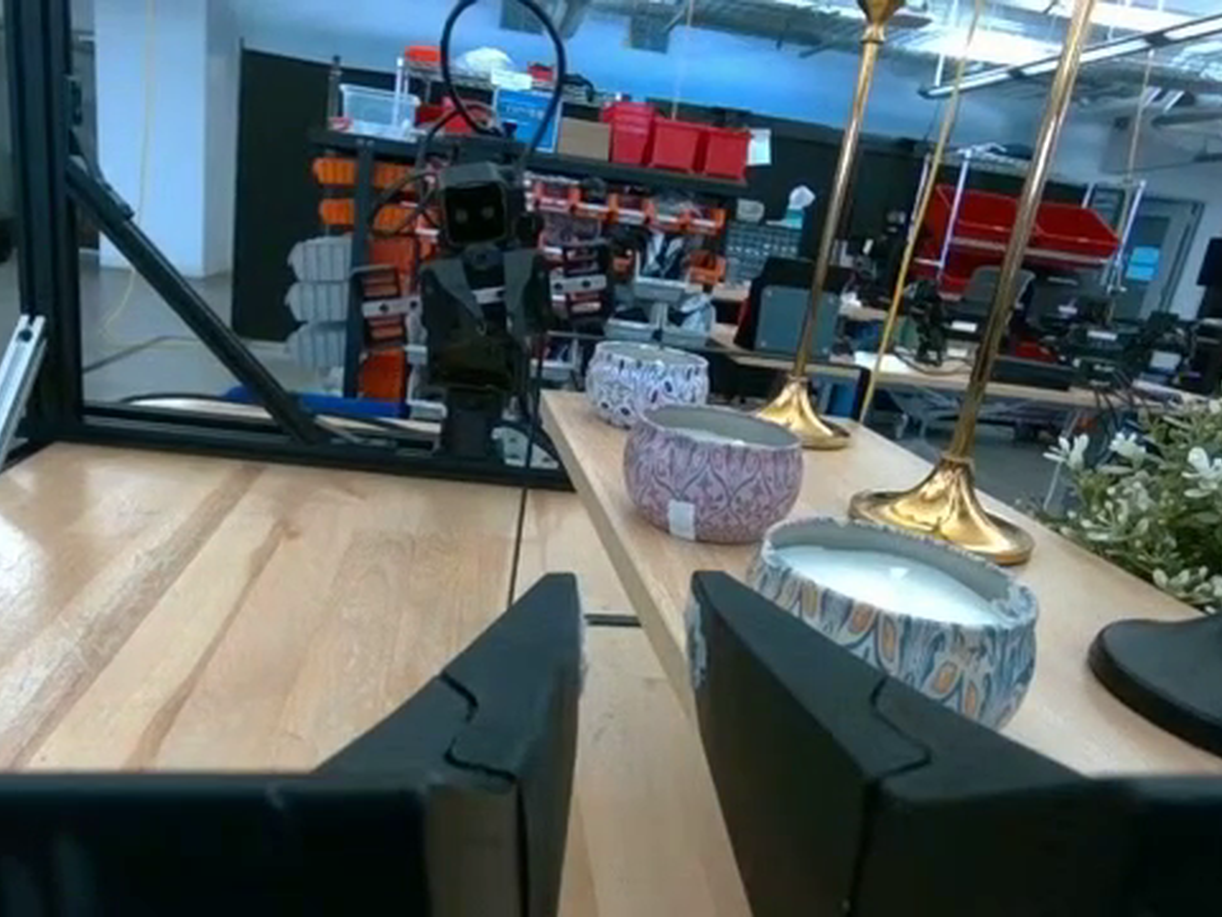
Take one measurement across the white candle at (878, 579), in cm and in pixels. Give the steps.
Actual span ~ 4.4 cm
Edge pixels: (781, 555), (988, 607)
Apparent span = sqrt((988 - 781)**2 + (607 - 555)**2) = 213 px
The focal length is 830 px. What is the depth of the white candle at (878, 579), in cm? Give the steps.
Distance from the camera = focal length * actual span / apparent span = 830 * 4.4 / 213 = 17.1 cm
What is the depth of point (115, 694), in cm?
39.7
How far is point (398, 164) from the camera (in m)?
2.464
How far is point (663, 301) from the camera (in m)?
2.312
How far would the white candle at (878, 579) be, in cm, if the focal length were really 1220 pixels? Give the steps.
Distance from the camera = focal length * actual span / apparent span = 1220 * 4.4 / 213 = 25.2 cm
